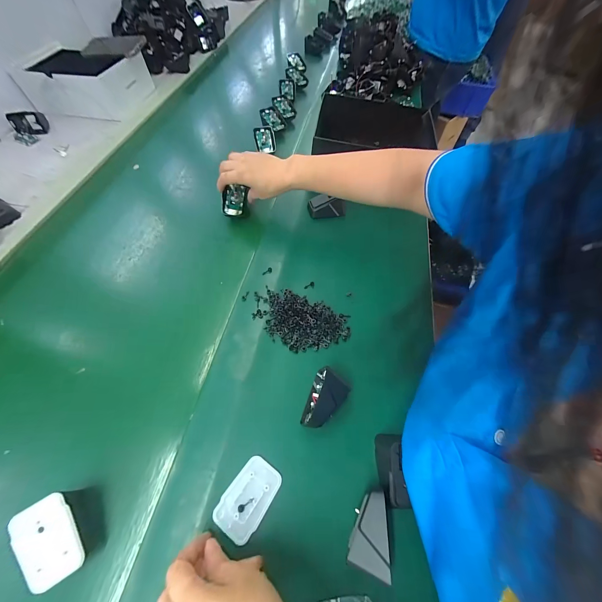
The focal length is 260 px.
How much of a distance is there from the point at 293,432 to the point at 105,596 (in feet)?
0.723

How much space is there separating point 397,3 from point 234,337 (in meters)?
1.768

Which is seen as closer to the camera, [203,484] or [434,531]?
[434,531]

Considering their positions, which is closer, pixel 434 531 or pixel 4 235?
pixel 434 531

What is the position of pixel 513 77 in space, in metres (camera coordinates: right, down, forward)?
(1.353, -1.428, 1.636)

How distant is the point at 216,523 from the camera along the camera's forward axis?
0.259 meters

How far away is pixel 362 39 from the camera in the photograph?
31.11 inches

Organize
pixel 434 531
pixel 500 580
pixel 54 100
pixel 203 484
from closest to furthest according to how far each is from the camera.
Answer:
pixel 500 580 < pixel 434 531 < pixel 203 484 < pixel 54 100

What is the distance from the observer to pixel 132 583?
241 mm

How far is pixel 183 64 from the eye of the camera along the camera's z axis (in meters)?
0.763

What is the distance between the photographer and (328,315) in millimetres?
379

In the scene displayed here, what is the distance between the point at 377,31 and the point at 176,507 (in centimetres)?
128.5

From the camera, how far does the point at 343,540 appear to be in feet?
0.849

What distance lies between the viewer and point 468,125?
1681 mm

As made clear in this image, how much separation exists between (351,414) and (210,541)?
185 millimetres

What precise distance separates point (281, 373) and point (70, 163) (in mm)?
651

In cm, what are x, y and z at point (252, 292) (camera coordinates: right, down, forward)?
(-7.5, -1.3, 39.6)

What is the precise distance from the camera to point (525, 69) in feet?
5.112

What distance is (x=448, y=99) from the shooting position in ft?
4.156

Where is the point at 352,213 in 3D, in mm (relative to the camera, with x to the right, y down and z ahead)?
(100, -170, 498)

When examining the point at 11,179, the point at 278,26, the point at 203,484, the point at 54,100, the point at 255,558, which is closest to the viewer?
the point at 255,558

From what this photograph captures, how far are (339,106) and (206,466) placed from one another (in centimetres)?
67.5

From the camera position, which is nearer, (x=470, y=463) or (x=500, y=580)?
(x=500, y=580)
